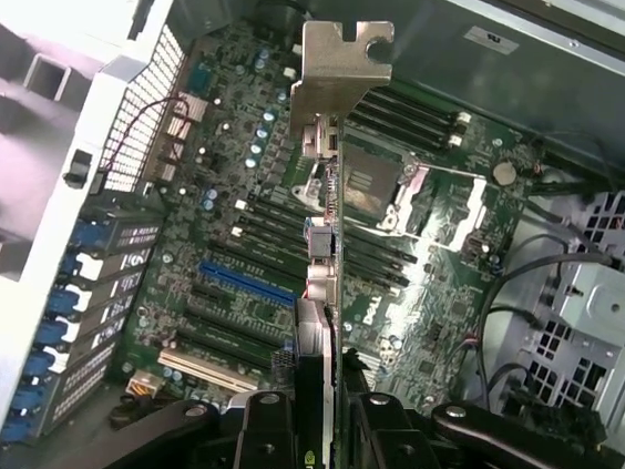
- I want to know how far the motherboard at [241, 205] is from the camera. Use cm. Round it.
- The motherboard at [241, 205] has a depth from the camera of 35 cm.
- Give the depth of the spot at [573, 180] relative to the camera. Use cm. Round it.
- The distance from the camera to the spot at [573, 180] is 40 cm.
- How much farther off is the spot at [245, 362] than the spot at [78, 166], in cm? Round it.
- Compared with the spot at [78, 166], the spot at [245, 362] is farther from the lens by 15 cm.
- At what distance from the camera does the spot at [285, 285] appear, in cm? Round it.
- Relative to the camera, the spot at [285, 285] sits at a depth of 37 cm.
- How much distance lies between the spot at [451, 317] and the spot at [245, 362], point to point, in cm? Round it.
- Measured in 3D, the distance from the spot at [451, 317] to the spot at [245, 362] is 18 cm.
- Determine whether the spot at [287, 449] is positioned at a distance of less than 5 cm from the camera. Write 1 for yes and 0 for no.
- 0
